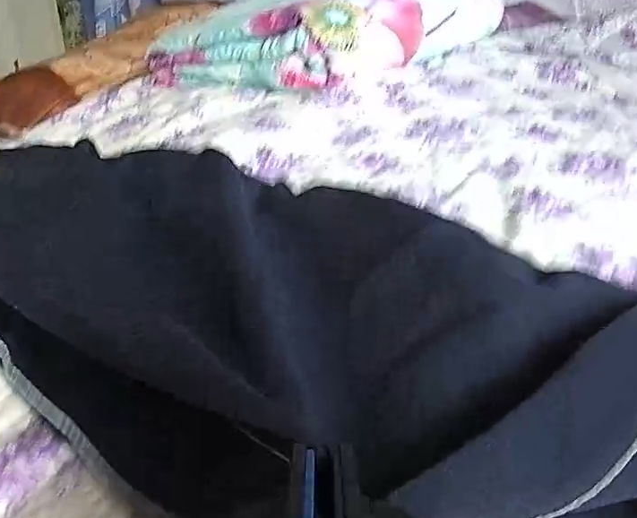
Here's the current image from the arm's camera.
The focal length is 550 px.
Comparing point (459, 478) with point (110, 125), the nearer to the camera is point (459, 478).
Checking point (57, 482) against point (41, 107), the one with less depth is point (57, 482).
From point (57, 482) to point (162, 461) it is 6 centimeters.
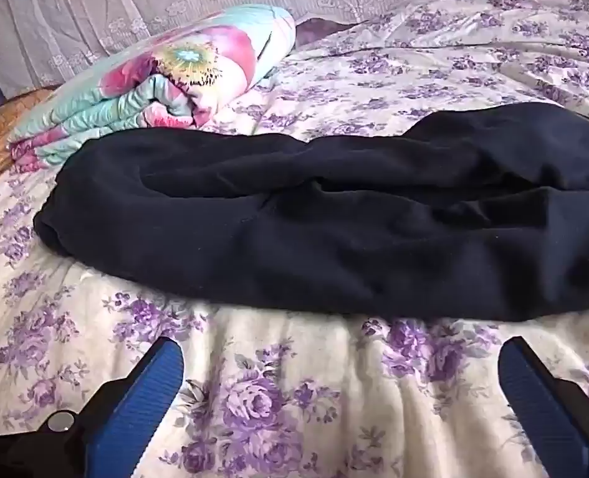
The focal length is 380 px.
Comparing point (250, 468) with point (55, 374), the nearer to the camera is point (250, 468).
Checking point (127, 165) against point (325, 182), the one with less depth is point (325, 182).
From point (118, 180) to point (250, 468) it is 20 centimeters.
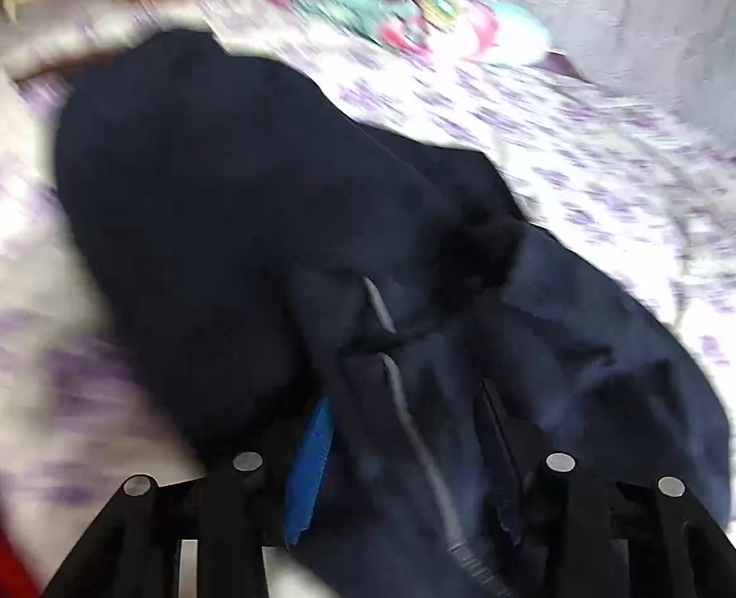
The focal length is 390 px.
Comparing point (499, 189) with point (296, 486), the nearer to the camera is point (296, 486).
Checking point (627, 161) against point (604, 431), the one with less depth is point (604, 431).
From point (636, 151) to point (296, 486) it is 67 centimeters.
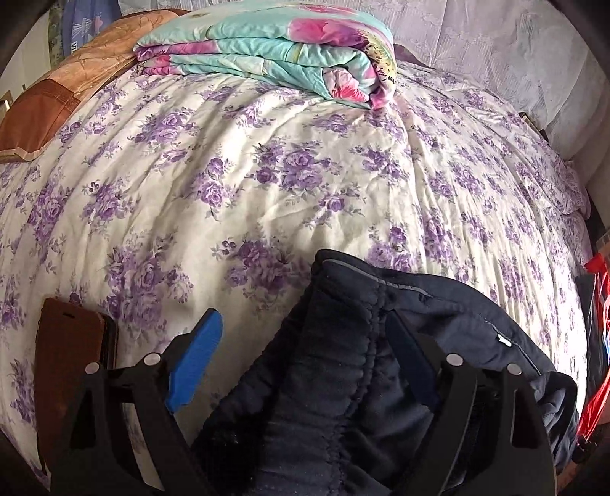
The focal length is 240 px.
Comparing point (193, 379) with point (249, 357), the nearer to the camera is point (193, 379).
Checking point (325, 90) against point (112, 217), the one with less depth is point (112, 217).
From point (249, 357) to point (325, 90) it is 30 centimeters.
